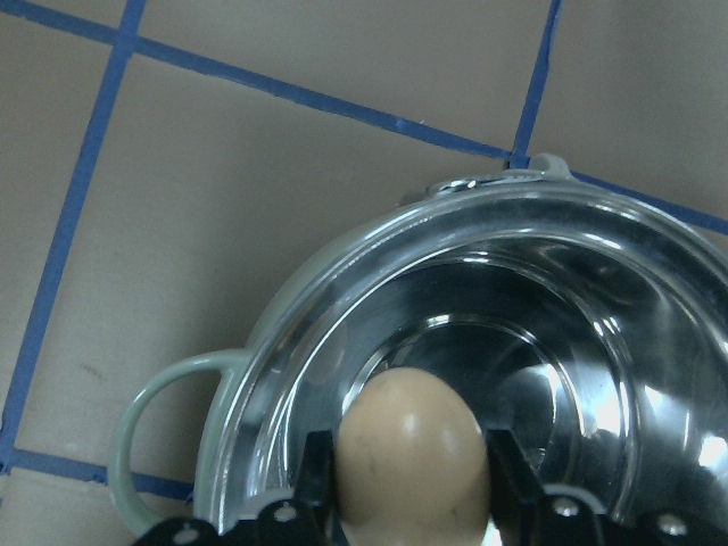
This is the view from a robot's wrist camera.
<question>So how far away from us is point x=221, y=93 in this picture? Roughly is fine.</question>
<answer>~30 cm</answer>
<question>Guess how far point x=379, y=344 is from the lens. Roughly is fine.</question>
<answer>~27 cm</answer>
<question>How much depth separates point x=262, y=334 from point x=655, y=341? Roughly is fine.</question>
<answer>~6 cm</answer>
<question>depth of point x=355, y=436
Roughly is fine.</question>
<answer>~14 cm</answer>
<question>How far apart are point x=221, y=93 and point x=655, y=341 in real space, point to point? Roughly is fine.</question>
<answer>~26 cm</answer>
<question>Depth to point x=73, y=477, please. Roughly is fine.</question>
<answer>~29 cm</answer>
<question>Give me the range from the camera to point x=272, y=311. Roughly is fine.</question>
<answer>~20 cm</answer>
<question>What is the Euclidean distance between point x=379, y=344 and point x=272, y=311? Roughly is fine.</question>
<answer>~9 cm</answer>
